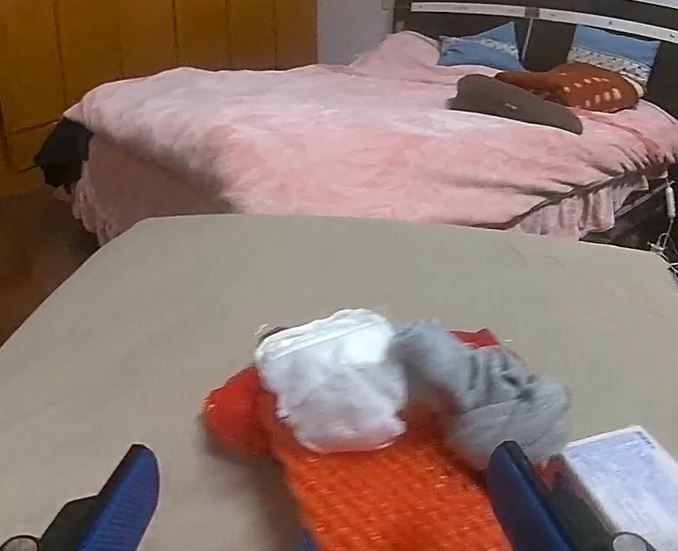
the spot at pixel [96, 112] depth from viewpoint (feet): 4.2
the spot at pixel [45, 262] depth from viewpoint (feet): 5.3
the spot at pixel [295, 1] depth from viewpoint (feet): 10.5
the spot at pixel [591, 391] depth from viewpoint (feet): 0.9
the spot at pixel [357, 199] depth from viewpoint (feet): 2.1
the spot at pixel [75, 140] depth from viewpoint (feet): 4.7
